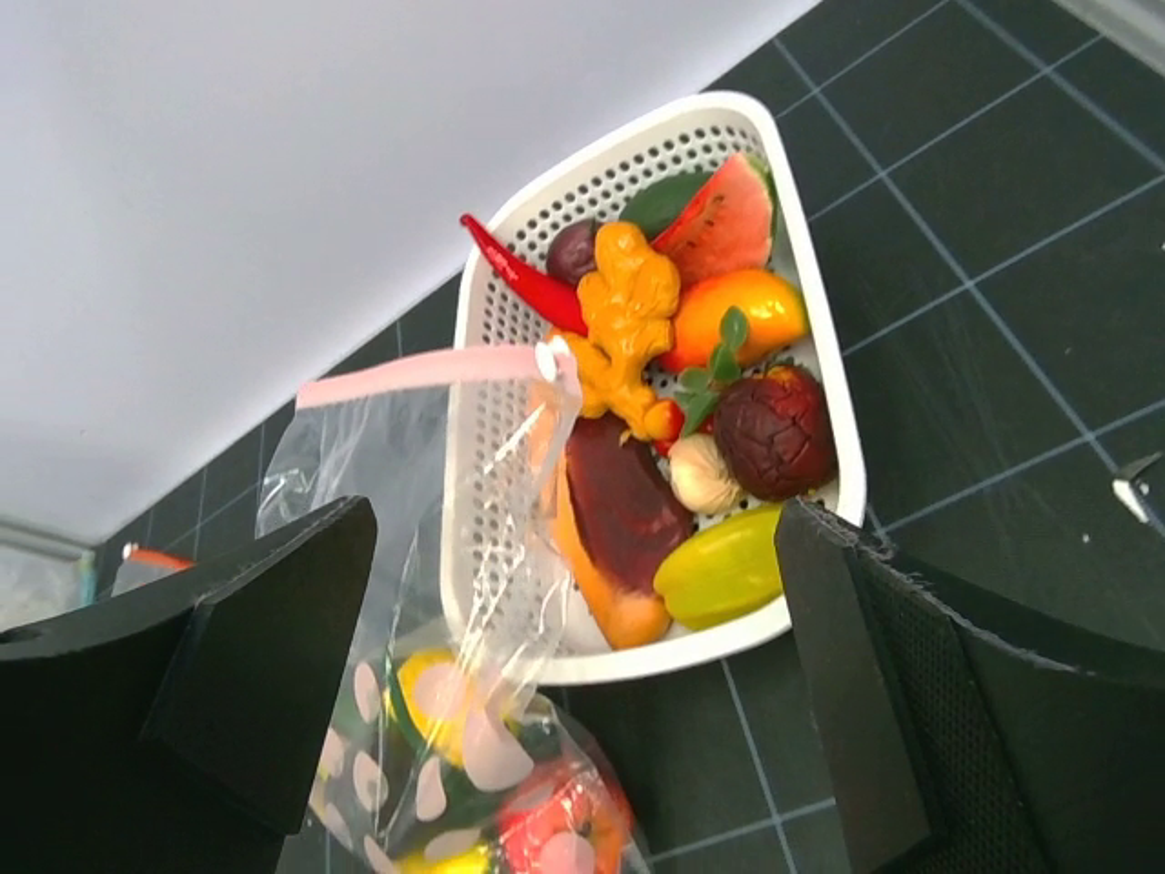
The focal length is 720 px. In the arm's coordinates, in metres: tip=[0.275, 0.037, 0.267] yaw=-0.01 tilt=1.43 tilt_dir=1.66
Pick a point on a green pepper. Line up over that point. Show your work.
Green pepper: pixel (729, 569)
Going straight down, the gripper lands at: (894, 702)
Offset right in the picture ≈ -0.050 m
Offset up in the picture ≈ 0.058 m
Picture right, in the arm's axes = (cos(yaw), sin(yaw)) = (cos(-0.01), sin(-0.01)) = (1.000, -0.010)
Picture up, in the arm's axes = (-sin(yaw), cos(yaw)) = (0.010, 1.000)
Move = offset right × picture right + offset up × picture up = -0.050 × (1.000, -0.010) + 0.058 × (0.010, 1.000) = (-0.049, 0.059) m
Goal = tip + move = (0.275, 0.037) + (-0.049, 0.059) = (0.226, 0.096) m
Distance to move = √((-0.049)² + 0.059²) = 0.077 m
Lined up before moving (within 0.02 m)? 0.077 ≥ 0.02, so no
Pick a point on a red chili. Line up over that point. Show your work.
Red chili: pixel (519, 274)
Going straight down, the gripper lands at: (894, 702)
Offset right in the picture ≈ -0.175 m
Offset up in the picture ≈ 0.295 m
Picture right, in the arm's axes = (cos(yaw), sin(yaw)) = (cos(-0.01), sin(-0.01)) = (1.000, -0.010)
Picture up, in the arm's axes = (-sin(yaw), cos(yaw)) = (0.010, 1.000)
Move = offset right × picture right + offset up × picture up = -0.175 × (1.000, -0.010) + 0.295 × (0.010, 1.000) = (-0.172, 0.297) m
Goal = tip + move = (0.275, 0.037) + (-0.172, 0.297) = (0.103, 0.334) m
Distance to move = √((-0.172)² + 0.297²) = 0.343 m
Lined up before moving (within 0.02 m)? 0.343 ≥ 0.02, so no
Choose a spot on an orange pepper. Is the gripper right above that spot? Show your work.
Orange pepper: pixel (763, 317)
Going straight down, the gripper lands at: (894, 702)
Offset right in the picture ≈ -0.014 m
Offset up in the picture ≈ 0.196 m
Picture right, in the arm's axes = (cos(yaw), sin(yaw)) = (cos(-0.01), sin(-0.01)) = (1.000, -0.010)
Picture up, in the arm's axes = (-sin(yaw), cos(yaw)) = (0.010, 1.000)
Move = offset right × picture right + offset up × picture up = -0.014 × (1.000, -0.010) + 0.196 × (0.010, 1.000) = (-0.012, 0.196) m
Goal = tip + move = (0.275, 0.037) + (-0.012, 0.196) = (0.263, 0.233) m
Distance to move = √((-0.012)² + 0.196²) = 0.196 m
Lined up (within 0.02 m)? 0.196 ≥ 0.02, so no
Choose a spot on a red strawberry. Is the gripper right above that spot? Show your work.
Red strawberry: pixel (565, 829)
Going straight down, the gripper lands at: (894, 702)
Offset right in the picture ≈ -0.140 m
Offset up in the picture ≈ -0.052 m
Picture right, in the arm's axes = (cos(yaw), sin(yaw)) = (cos(-0.01), sin(-0.01)) = (1.000, -0.010)
Picture up, in the arm's axes = (-sin(yaw), cos(yaw)) = (0.010, 1.000)
Move = offset right × picture right + offset up × picture up = -0.140 × (1.000, -0.010) + (-0.052) × (0.010, 1.000) = (-0.141, -0.051) m
Goal = tip + move = (0.275, 0.037) + (-0.141, -0.051) = (0.134, -0.014) m
Distance to move = √((-0.141)² + (-0.051)²) = 0.150 m
Lined up (within 0.02 m)? 0.150 ≥ 0.02, so no
